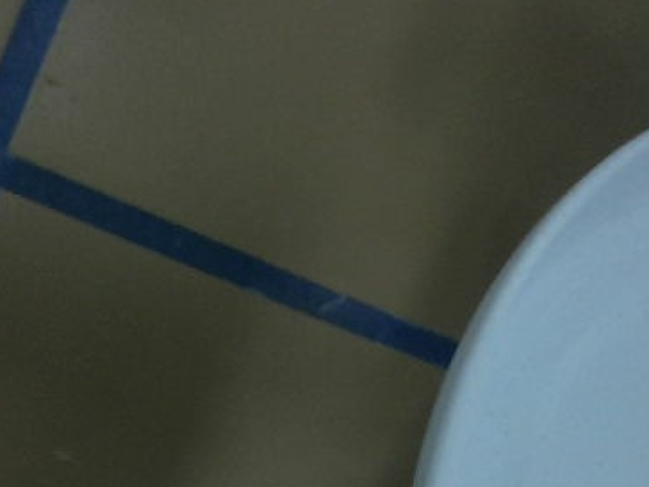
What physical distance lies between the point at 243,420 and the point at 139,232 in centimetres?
6.4

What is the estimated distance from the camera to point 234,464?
25.0cm

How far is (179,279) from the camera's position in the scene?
0.237 metres

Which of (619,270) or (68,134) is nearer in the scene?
(619,270)

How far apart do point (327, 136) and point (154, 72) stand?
5.0 cm

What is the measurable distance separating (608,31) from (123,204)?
14.7cm

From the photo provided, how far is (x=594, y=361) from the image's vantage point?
0.195 metres

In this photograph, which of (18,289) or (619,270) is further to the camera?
(18,289)

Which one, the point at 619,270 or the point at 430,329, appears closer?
the point at 619,270

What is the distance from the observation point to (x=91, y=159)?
0.227 m

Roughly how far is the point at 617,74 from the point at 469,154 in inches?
1.97

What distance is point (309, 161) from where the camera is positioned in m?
0.235

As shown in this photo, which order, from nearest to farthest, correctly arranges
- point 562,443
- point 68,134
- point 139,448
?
point 562,443 < point 68,134 < point 139,448

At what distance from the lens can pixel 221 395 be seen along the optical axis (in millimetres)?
245

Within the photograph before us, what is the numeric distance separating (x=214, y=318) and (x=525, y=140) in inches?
4.14

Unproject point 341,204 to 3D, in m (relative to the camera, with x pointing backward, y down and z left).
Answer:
(-0.239, -0.011, -0.005)

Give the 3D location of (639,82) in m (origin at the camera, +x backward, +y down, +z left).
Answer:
(-0.246, -0.048, -0.093)

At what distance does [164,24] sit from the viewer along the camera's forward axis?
223 millimetres

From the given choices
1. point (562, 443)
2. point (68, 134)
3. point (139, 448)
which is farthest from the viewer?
point (139, 448)

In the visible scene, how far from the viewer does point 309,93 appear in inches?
9.13

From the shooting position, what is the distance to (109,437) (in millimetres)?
243

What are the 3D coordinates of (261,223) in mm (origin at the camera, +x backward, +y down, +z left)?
(-237, -6, 18)

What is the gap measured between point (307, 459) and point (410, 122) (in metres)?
0.107
